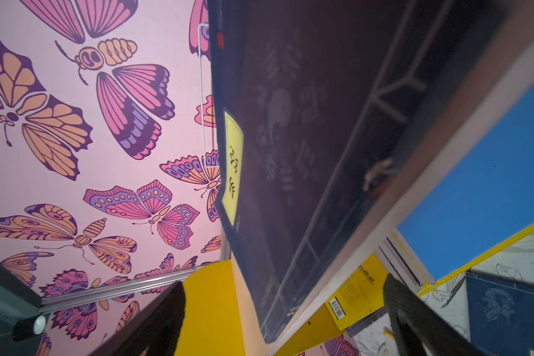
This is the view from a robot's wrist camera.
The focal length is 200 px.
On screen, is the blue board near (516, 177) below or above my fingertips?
above
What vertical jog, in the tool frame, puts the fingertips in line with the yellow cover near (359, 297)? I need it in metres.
0.253 metres down
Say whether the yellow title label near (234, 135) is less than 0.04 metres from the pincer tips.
no
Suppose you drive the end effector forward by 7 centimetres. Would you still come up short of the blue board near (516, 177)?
yes
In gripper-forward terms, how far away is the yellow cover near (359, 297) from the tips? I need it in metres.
0.175 metres
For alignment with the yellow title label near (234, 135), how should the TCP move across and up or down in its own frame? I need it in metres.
0.035 metres left / 0.050 metres up
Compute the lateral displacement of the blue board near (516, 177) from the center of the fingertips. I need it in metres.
0.253 metres right
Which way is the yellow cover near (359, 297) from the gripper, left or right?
right
